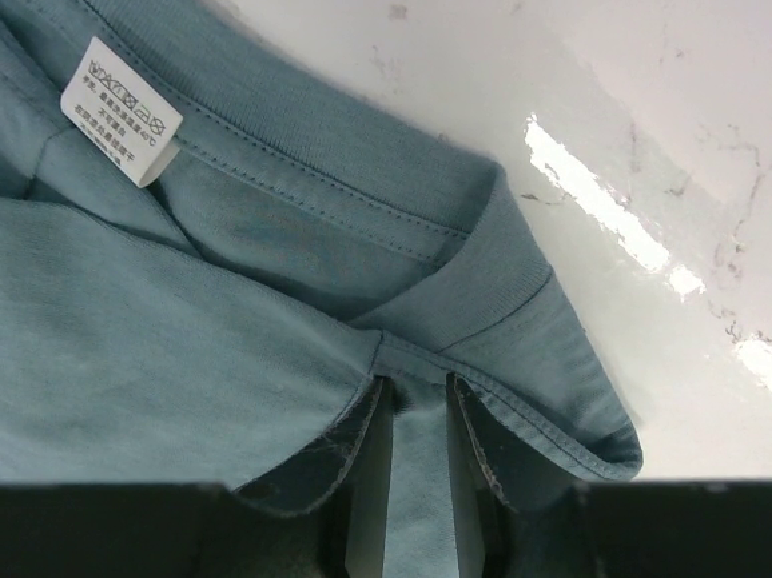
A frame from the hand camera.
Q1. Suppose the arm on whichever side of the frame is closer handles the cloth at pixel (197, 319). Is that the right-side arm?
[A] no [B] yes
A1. [A] no

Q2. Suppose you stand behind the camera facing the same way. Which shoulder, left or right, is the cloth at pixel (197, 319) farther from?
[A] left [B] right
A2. [B] right

